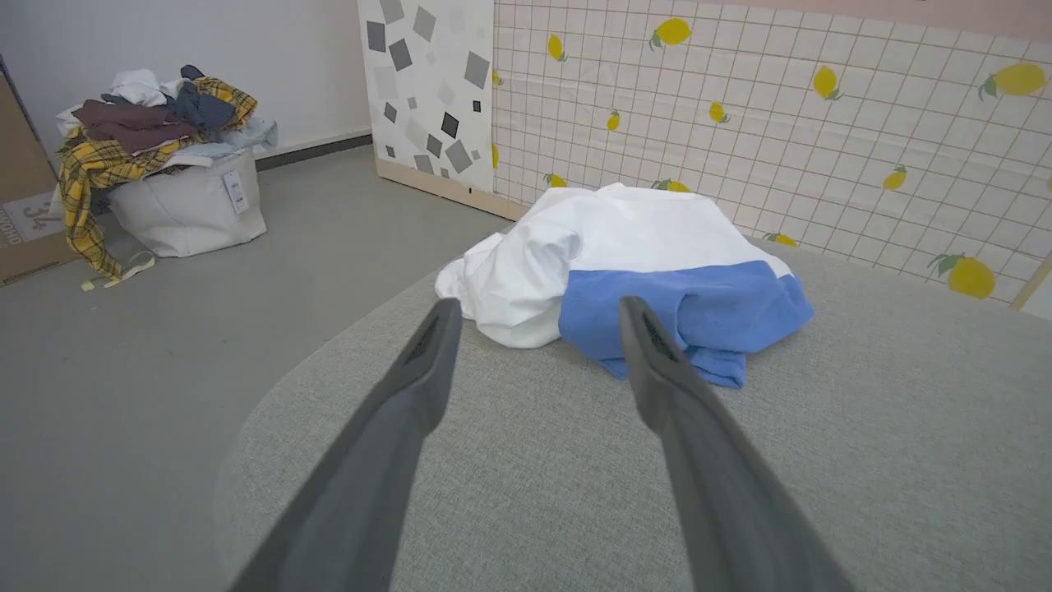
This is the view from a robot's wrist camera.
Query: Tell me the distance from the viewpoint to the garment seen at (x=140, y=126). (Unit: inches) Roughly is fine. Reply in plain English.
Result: The camera's distance to the garment seen at (x=140, y=126) comes out to 36in.
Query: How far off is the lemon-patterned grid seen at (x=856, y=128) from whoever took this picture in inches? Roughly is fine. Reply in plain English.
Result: In this image, the depth of the lemon-patterned grid seen at (x=856, y=128) is roughly 30in.
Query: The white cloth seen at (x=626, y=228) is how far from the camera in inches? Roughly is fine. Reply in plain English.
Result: The camera is separated from the white cloth seen at (x=626, y=228) by 12in.
